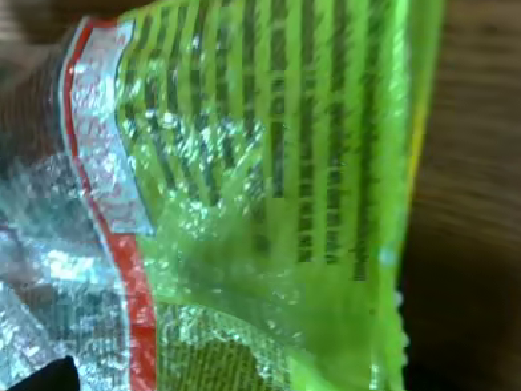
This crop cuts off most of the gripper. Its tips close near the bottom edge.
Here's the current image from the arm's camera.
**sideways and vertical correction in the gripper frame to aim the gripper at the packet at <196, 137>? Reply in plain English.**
You'd move 0.8 cm left and 5.2 cm up.

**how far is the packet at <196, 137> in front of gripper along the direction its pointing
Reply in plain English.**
Roughly 0.7 cm ahead of the tips.

